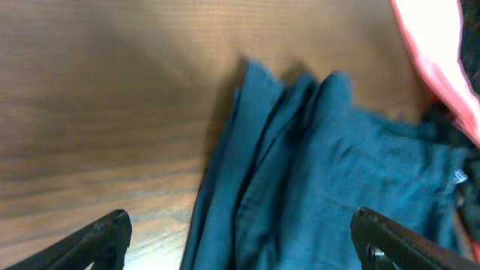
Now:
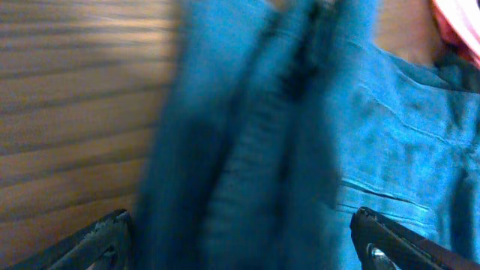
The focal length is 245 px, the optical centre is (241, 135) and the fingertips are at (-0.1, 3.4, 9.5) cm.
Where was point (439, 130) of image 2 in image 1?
[413, 171]
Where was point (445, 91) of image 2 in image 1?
[420, 142]
